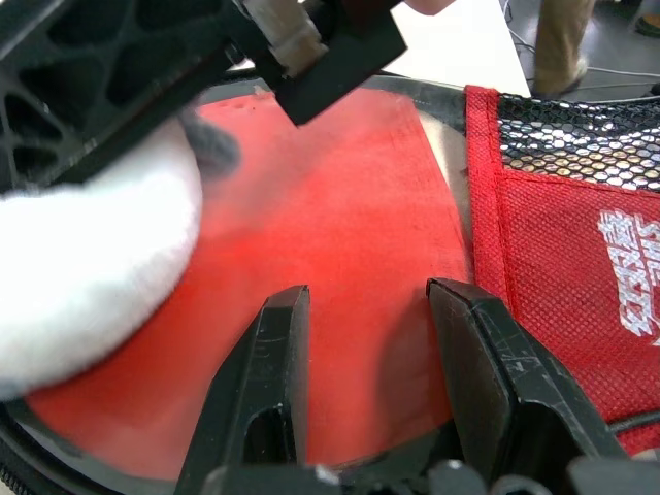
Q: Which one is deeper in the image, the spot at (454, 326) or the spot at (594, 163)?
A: spot at (594, 163)
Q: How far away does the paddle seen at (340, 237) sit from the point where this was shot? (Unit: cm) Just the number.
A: 12.0
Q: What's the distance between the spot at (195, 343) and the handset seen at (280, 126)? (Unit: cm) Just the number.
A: Can't see any handset
